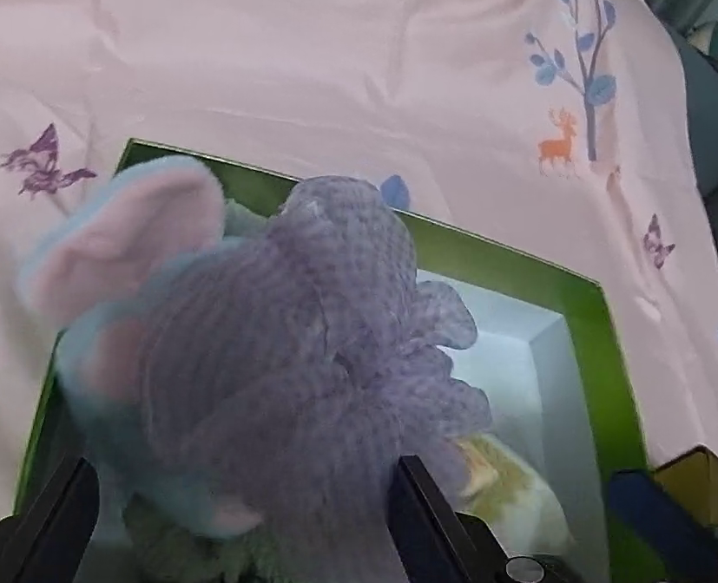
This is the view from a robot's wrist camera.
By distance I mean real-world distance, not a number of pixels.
Q1. How far is point (314, 440) to point (644, 263)?
A1. It comes to 49.2 centimetres.

Q2. How far is point (658, 146) to point (676, 205)?
A2. It comes to 7.1 centimetres.

Q3. How far is point (376, 369) to point (384, 75)?
A3. It comes to 36.2 centimetres.

Q4. Estimate the extra distance from the camera to point (658, 146) compared with point (384, 75).
A4. Around 10.8 centimetres deeper.

